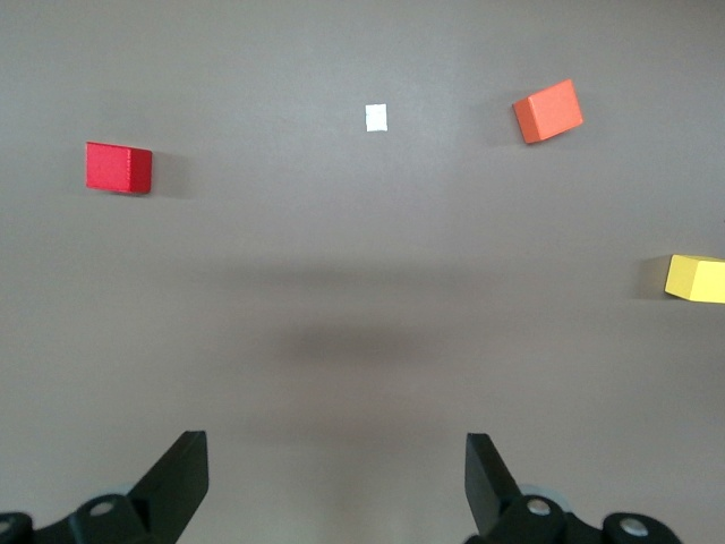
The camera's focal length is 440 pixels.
**Question:** Which is further off, point 242,371 or point 182,32?
A. point 242,371
B. point 182,32
**Answer:** A

**Question:** How far back from the lens is point 470,220?
A. 1196 mm
B. 550 mm
**Answer:** B

**Question:** Of point 347,509 and point 476,436, which is a longer way from the camera?
A. point 347,509
B. point 476,436
**Answer:** A

**Question:** Taking 1200 mm as the threshold, is point 453,495 beyond it from the camera?
A. Yes
B. No
**Answer:** B

